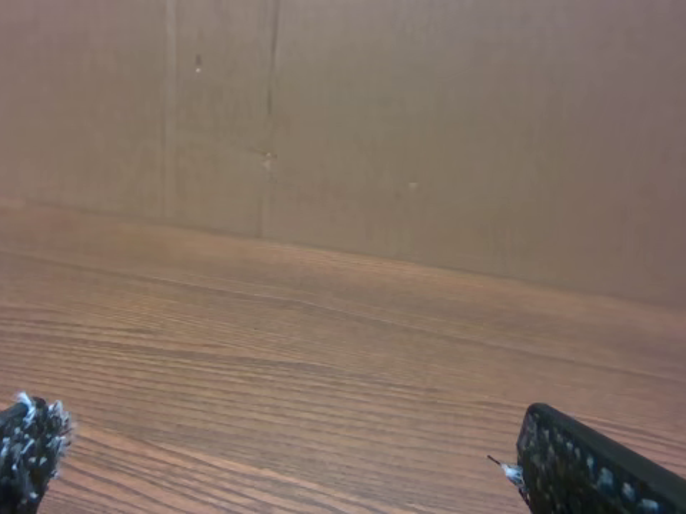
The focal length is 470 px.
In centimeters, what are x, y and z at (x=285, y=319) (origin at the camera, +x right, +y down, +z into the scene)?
(-6.0, 6.3, 47.0)

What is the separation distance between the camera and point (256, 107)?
1.919ft

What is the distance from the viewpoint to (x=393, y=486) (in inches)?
12.07

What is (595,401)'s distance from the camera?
418mm

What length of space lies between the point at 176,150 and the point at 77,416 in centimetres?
40.1

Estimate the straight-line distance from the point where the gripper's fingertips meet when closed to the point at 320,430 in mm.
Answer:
264

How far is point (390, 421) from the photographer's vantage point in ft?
1.183

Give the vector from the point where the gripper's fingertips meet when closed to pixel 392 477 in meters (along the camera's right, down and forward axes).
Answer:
(0.042, 0.113, 0.219)

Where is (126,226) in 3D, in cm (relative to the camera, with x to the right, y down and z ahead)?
(-30.7, -4.4, 63.1)

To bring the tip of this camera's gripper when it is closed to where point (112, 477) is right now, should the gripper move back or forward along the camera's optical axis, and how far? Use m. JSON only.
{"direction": "forward", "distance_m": 0.183}

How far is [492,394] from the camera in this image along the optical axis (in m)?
0.408

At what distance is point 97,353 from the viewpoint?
380 millimetres

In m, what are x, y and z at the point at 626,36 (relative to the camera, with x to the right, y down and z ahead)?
(0.296, -0.233, 0.516)

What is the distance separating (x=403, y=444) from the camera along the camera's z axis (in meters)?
0.341

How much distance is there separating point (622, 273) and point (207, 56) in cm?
58.3

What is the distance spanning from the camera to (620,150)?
557 millimetres

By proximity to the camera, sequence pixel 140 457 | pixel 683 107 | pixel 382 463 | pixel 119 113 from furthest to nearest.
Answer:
pixel 119 113, pixel 683 107, pixel 382 463, pixel 140 457

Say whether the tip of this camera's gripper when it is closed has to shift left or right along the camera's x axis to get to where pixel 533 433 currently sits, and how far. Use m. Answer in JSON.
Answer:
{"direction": "right", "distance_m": 0.047}

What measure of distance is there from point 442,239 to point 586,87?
0.230m

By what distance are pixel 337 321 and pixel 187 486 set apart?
22.9 cm

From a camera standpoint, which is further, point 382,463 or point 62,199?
point 62,199

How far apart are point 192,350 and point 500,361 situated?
28.7 cm

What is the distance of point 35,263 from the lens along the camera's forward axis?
502 mm

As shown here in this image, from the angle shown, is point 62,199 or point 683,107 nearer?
point 683,107

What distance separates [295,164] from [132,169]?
239 millimetres

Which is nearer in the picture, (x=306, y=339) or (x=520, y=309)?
(x=306, y=339)

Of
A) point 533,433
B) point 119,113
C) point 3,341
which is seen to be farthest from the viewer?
point 119,113
